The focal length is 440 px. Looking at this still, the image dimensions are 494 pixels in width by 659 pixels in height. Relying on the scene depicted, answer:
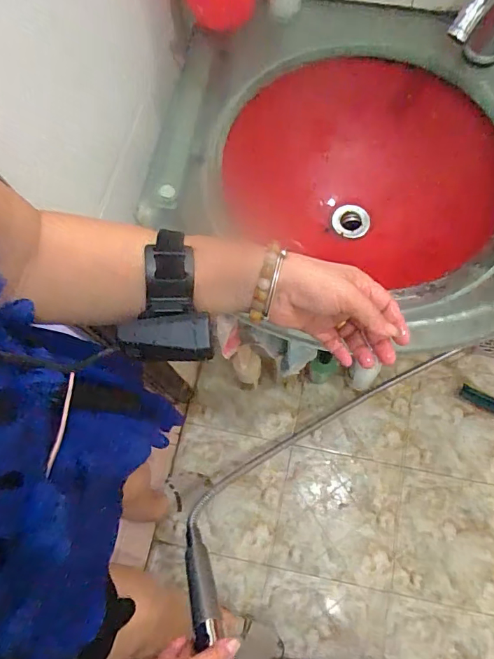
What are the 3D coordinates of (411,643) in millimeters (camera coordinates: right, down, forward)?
(398, 763, 1033)

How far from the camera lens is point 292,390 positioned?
1.270 m

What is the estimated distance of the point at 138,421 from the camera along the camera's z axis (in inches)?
22.98

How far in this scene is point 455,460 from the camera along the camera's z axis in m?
1.164

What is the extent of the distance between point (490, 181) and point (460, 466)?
0.805m

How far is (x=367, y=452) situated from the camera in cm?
118.5

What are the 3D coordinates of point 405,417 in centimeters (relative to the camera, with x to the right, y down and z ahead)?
(44.1, 24.5, 120.3)

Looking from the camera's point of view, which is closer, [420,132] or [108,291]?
[108,291]

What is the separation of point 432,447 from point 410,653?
49.6 cm

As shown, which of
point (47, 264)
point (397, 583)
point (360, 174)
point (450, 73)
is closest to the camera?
point (47, 264)

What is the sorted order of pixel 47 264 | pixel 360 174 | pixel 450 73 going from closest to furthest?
pixel 47 264 < pixel 450 73 < pixel 360 174

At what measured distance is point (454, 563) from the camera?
1068 mm

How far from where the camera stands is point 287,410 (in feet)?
4.070

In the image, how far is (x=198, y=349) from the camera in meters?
0.335

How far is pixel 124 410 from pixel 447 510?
96.1 centimetres

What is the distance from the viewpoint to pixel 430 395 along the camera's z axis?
1209 mm

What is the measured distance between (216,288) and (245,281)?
0.078 ft

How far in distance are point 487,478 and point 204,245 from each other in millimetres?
1135

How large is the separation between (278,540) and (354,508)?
21.3 cm

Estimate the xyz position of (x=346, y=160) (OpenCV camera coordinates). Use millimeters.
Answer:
(164, -276, 728)

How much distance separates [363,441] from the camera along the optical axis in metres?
1.191

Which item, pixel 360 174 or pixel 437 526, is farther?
pixel 437 526

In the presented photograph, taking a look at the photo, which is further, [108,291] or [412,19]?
[412,19]
